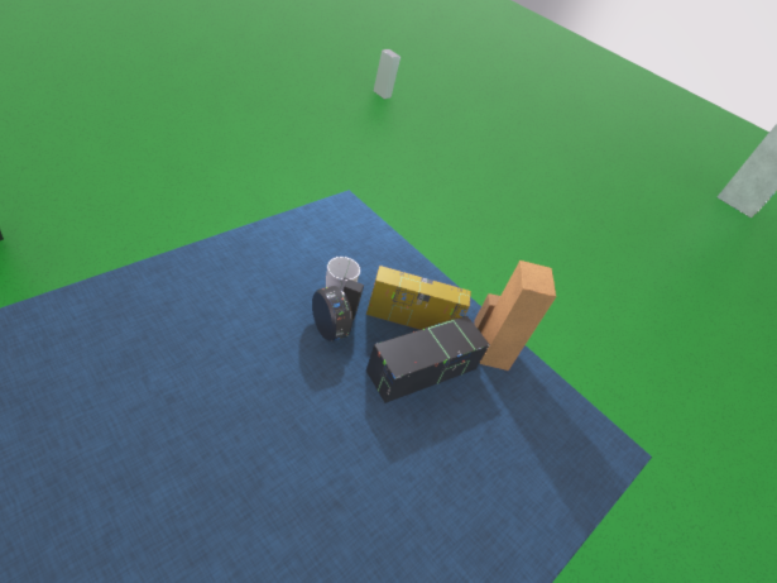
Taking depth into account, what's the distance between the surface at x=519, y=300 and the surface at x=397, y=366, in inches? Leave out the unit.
8
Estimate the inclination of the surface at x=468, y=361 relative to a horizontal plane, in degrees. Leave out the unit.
90
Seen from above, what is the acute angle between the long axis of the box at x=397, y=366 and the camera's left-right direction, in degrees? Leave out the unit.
30
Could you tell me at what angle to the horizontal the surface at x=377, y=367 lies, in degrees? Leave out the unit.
90
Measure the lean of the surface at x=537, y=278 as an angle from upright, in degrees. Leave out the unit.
90
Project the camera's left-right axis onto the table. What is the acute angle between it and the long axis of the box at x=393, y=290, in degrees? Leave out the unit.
9
